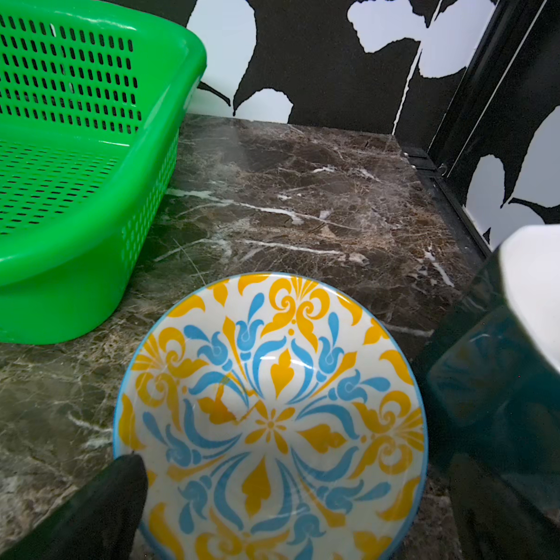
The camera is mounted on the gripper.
Lateral offset, tool tip to the basket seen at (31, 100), in centimeters?
Answer:
23.3 cm left
Fingertips to the patterned blue-and-yellow bowl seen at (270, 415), what's the distance, in centimeters?
Answer:
7.3 cm
Along the approach direction, how far is the basket past the fingertips, in centimeters?
Answer:
25.2 cm
